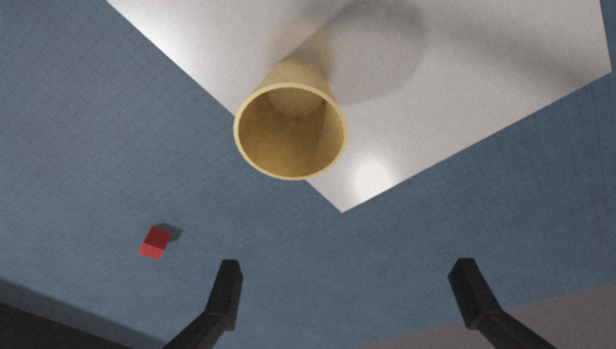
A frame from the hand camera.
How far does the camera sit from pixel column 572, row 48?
10.1 inches.

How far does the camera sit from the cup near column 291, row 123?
11.6 inches.

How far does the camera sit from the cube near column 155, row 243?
16.2 inches.

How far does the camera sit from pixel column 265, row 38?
10.1 inches.

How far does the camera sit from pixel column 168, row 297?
22.0 inches.

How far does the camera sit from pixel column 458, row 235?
16.9 inches.

